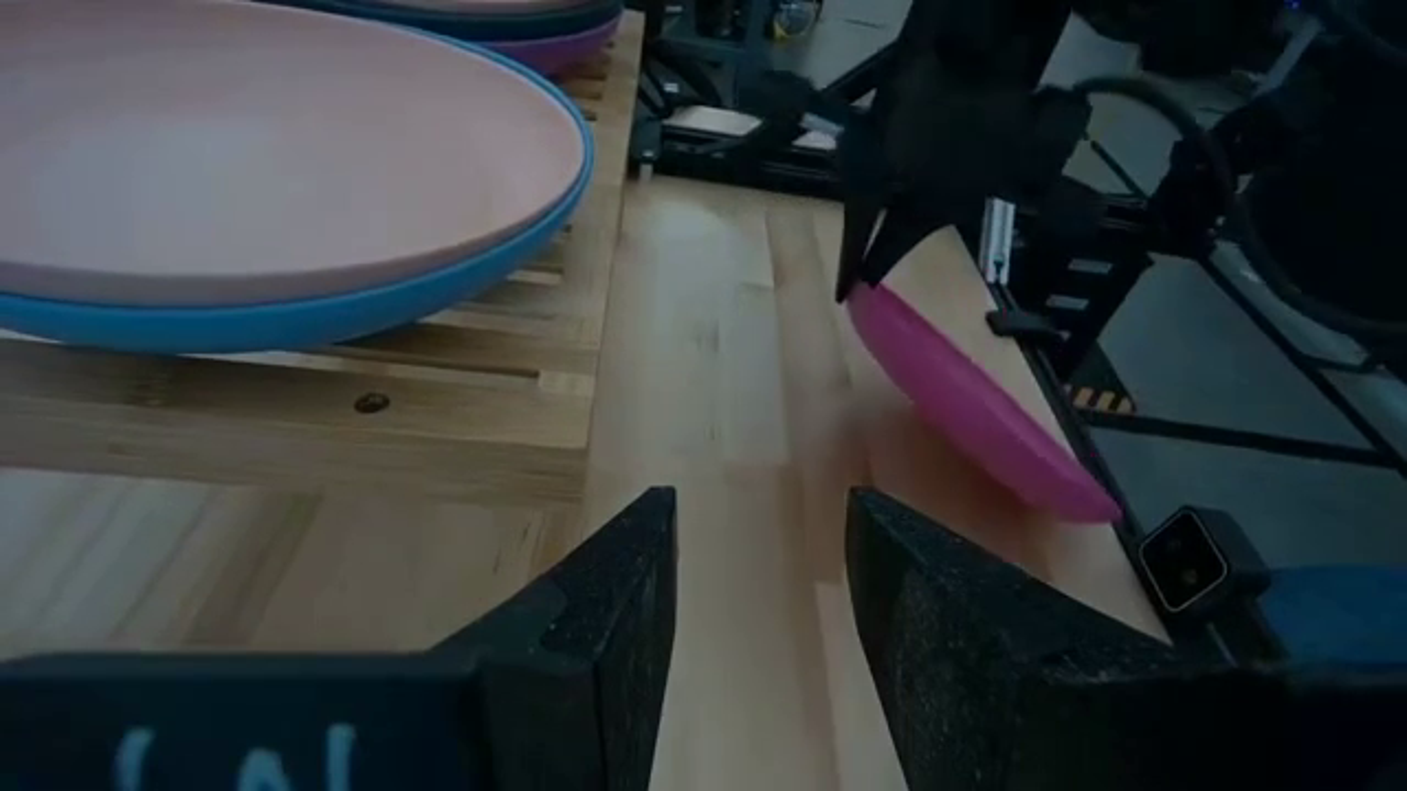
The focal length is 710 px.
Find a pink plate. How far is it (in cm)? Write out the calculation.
Position in the image: (964, 405)
Opposite edges: (849, 300), (1092, 520)
Size in pixels = sqrt((1092 - 849)^2 + (520 - 300)^2) = 328 px
Physical size ≈ 16.7 cm
Depth = focal length * physical size / size in pixels = 710 * 16.7 / 328 = 36.1 cm
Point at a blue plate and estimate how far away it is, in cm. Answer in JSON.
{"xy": [304, 321], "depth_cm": 14.5}
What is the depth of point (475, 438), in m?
0.181
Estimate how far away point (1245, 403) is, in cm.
217.5
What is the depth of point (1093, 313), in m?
0.784
